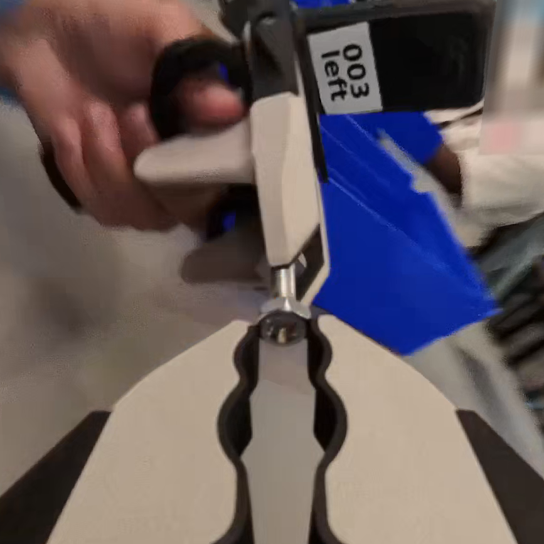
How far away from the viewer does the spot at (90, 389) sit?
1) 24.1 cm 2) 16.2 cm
1
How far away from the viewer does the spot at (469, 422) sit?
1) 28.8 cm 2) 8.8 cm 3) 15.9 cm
2
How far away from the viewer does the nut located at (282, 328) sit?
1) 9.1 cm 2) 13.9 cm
2
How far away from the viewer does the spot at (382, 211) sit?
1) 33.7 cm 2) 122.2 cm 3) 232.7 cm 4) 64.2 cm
4
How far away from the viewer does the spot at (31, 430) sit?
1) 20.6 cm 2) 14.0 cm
1
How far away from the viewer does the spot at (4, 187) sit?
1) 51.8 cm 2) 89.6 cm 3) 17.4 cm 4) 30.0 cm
4
